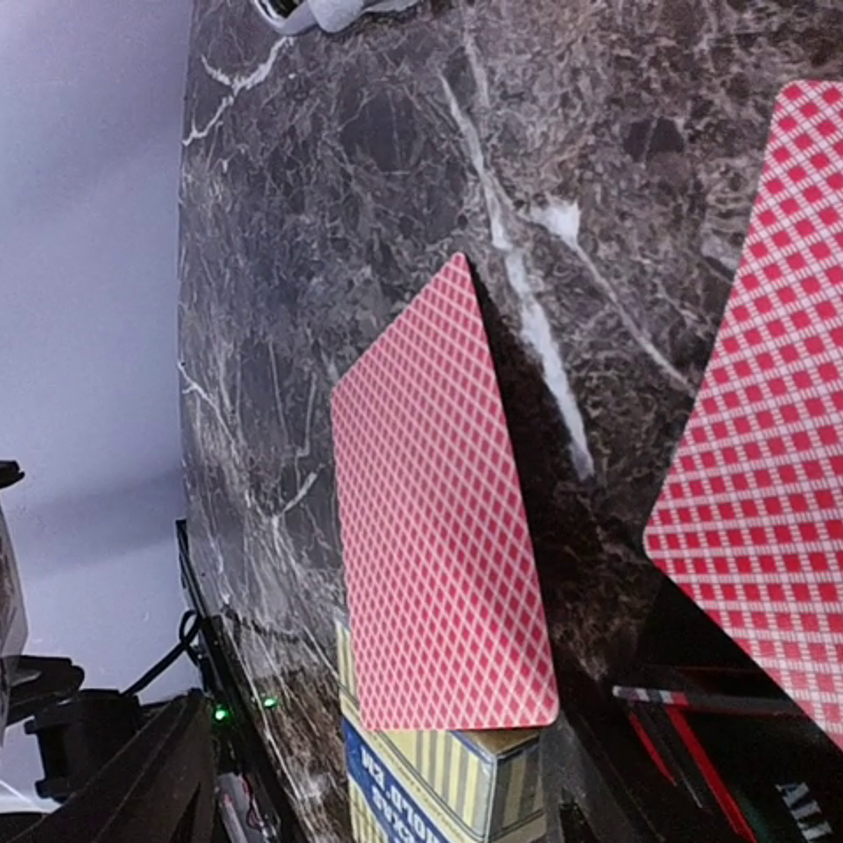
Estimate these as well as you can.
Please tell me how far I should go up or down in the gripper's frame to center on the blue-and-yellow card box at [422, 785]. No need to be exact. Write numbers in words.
down thirty-four millimetres
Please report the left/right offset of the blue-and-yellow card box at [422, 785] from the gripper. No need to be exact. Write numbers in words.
right nine millimetres
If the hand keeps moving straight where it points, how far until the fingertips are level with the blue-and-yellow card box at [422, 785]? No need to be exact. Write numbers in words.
eight millimetres
